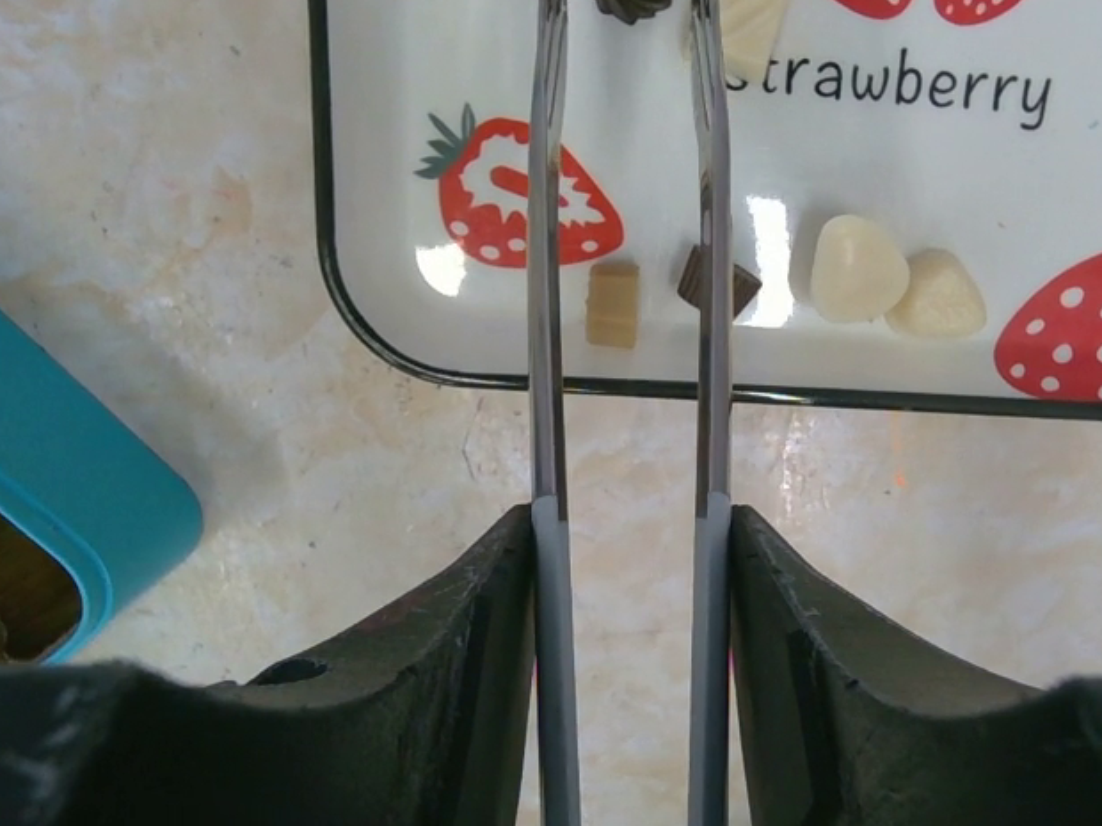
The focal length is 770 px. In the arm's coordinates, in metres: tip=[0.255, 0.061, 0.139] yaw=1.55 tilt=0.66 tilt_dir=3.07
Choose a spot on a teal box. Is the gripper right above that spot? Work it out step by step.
Teal box: pixel (4, 420)
Where the gripper would land: (627, 404)
Gap right in the image ≈ -0.184 m
Gap up in the image ≈ 0.000 m
Image right, in the arm's axes = (cos(yaw), sin(yaw)) = (cos(1.55), sin(1.55)) = (0.021, 1.000)
Image up, in the arm's axes = (-sin(yaw), cos(yaw)) = (-1.000, 0.021)
Move = gap right · image right + gap up · image up = -0.184 · (0.021, 1.000) + 0.000 · (-1.000, 0.021) = (-0.004, -0.184) m
Goal = tip + move = (0.255, 0.061) + (-0.004, -0.184) = (0.251, -0.123) m
Length of the move = √((-0.004)² + (-0.184)²) = 0.184 m
Lined up (within 0.02 m)? 0.184 ≥ 0.02, so no
